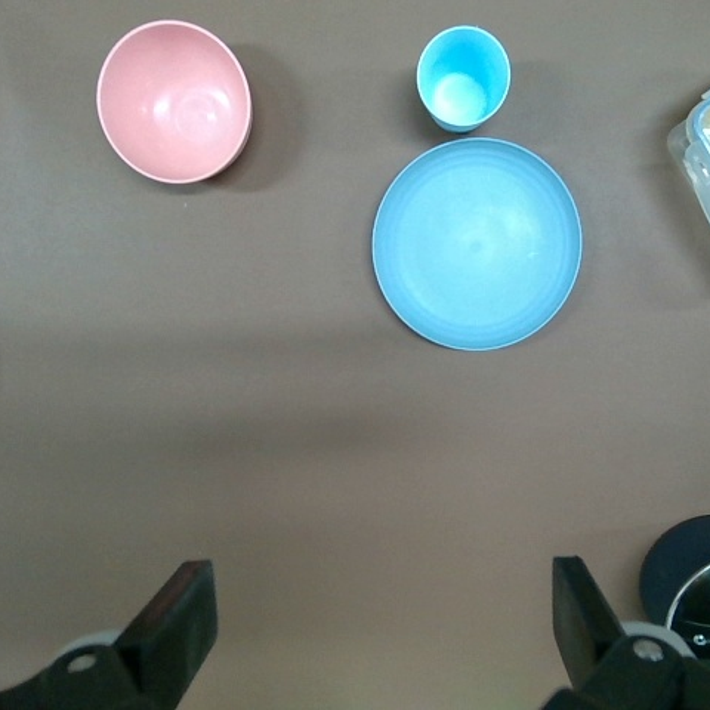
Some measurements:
Query: Hey, is the blue plate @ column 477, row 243 within 0.2m of your fingertips right now? (Y/N)
Result: N.
